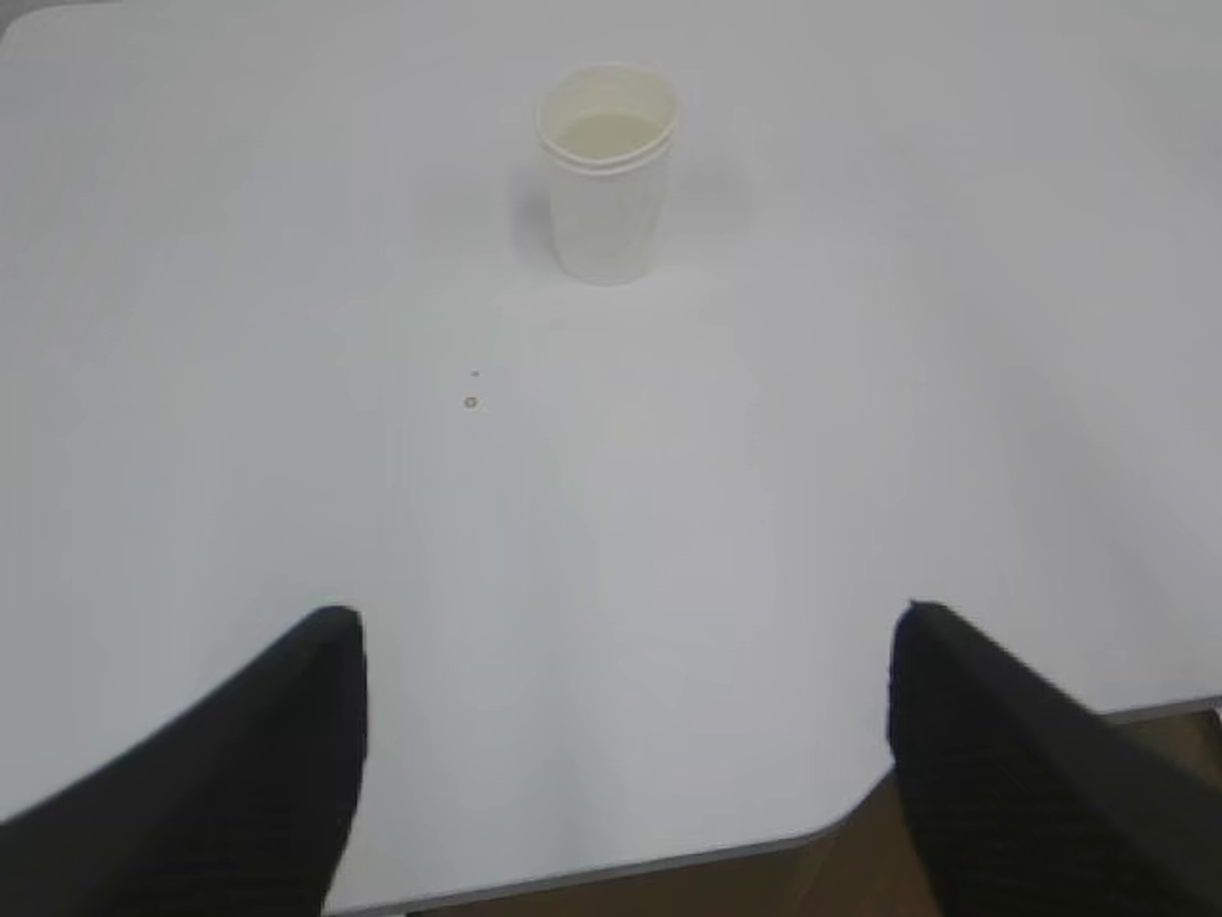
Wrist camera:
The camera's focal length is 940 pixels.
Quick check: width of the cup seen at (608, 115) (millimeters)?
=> 56 millimeters
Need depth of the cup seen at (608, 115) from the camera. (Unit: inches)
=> 19.0 inches
